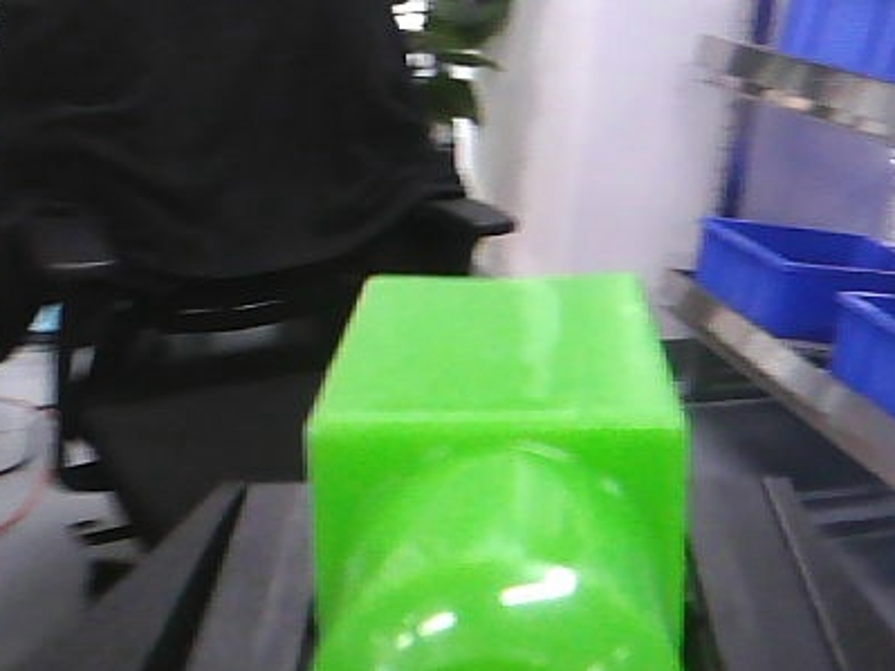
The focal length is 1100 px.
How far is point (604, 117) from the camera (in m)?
2.380
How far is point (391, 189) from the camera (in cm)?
168.9
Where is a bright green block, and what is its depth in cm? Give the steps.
Pixel: (499, 423)
Edges: (315, 549), (685, 549)
Size in pixels = 685 - 315 = 370 px
Actual size ≈ 2.9 cm
Depth = focal length · actual size / size in pixels = 1100 · 2.9 / 370 = 8.6 cm
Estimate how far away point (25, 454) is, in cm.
220.5
